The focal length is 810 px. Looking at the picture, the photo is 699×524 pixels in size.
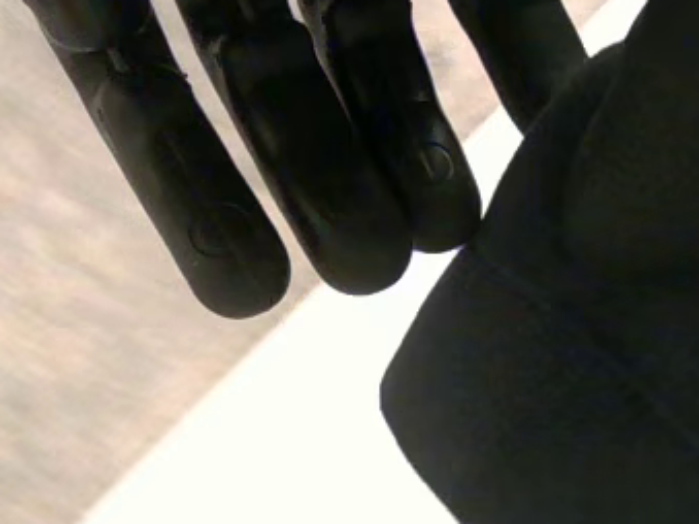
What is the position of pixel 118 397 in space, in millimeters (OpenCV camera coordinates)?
(-168, 100, 618)

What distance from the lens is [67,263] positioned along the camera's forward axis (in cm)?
59.6

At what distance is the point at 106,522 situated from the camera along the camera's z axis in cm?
58.6

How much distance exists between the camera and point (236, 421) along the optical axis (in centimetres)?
57.2

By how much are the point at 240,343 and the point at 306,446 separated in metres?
0.190

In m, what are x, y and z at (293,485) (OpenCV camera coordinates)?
(-0.030, 0.124, 0.451)

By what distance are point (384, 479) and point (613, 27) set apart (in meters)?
0.485

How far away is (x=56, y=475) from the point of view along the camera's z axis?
606mm

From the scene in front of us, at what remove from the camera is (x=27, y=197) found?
58.3cm

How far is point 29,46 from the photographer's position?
57.6 cm

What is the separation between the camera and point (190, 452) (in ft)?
1.911

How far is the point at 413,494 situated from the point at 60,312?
0.330 meters

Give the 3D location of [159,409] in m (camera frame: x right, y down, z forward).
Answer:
(-0.142, 0.112, 0.631)

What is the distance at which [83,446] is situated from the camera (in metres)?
0.611

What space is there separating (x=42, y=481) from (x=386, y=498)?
1.063 ft

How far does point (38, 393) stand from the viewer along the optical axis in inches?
23.48
